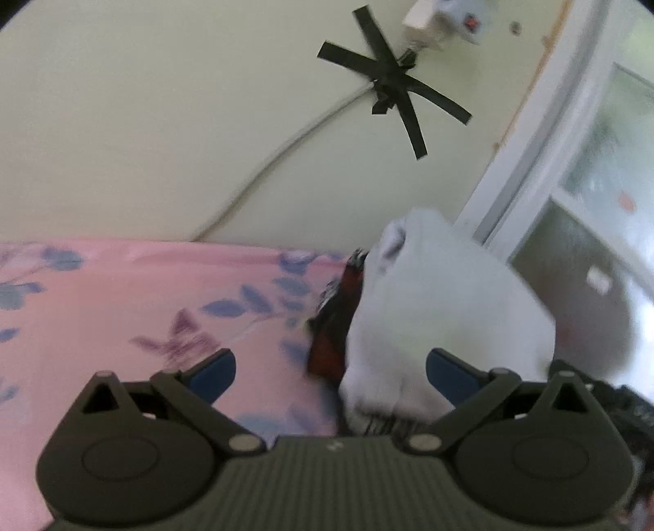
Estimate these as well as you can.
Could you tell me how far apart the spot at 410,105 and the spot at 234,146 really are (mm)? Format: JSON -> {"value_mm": 199}
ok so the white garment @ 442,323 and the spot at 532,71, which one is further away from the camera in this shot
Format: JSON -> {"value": "spot at 532,71"}
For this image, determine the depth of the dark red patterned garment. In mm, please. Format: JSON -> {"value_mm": 225}
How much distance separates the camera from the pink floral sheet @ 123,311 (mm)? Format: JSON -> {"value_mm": 203}
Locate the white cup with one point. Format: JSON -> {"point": null}
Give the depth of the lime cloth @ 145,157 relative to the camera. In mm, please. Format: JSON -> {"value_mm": null}
